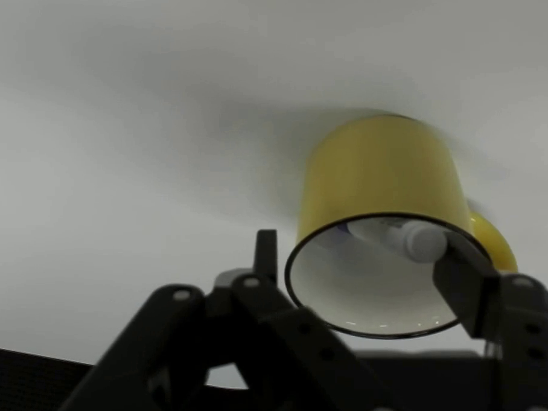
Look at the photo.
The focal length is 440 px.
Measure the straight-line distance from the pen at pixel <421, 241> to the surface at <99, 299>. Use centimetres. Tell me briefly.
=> Roughly 34 cm.
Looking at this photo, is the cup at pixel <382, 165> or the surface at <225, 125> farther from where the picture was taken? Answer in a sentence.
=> The surface at <225, 125> is further away.
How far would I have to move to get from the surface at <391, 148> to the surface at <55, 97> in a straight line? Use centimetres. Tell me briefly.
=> Just about 19 cm.
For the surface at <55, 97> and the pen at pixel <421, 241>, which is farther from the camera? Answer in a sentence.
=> The more distant is the surface at <55, 97>.
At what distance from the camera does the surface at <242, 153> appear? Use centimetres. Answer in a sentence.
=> It's 27 cm away.
